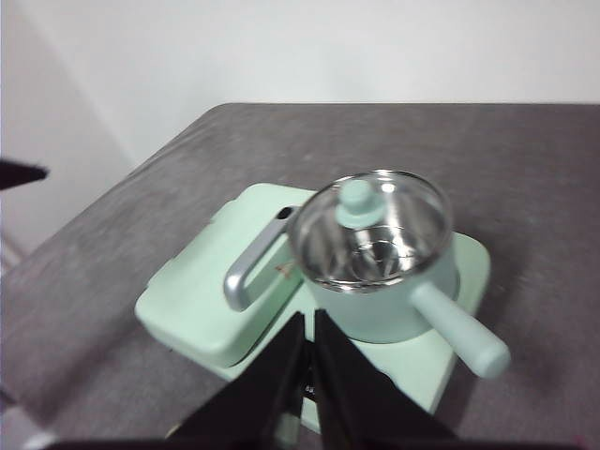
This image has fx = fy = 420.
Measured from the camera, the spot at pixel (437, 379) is 0.366 meters away.
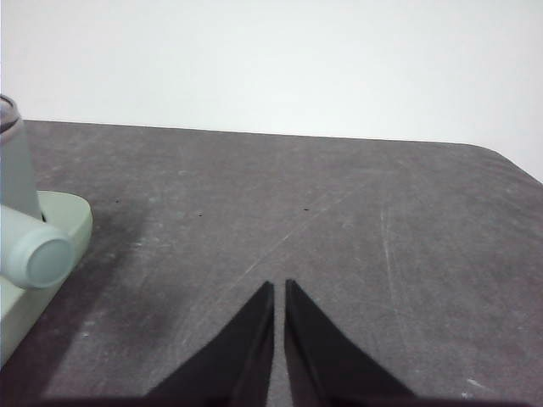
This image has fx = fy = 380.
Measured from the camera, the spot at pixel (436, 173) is 0.606 meters away.
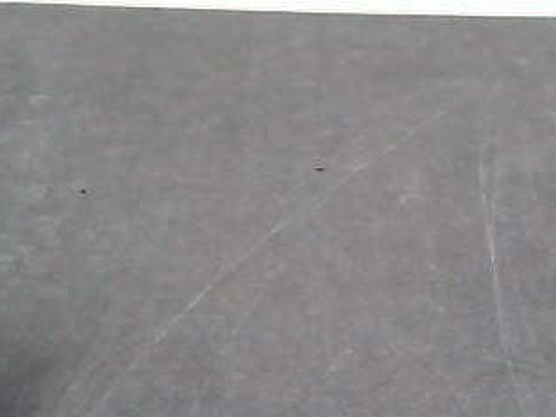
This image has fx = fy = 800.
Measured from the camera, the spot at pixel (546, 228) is 0.406 meters away.
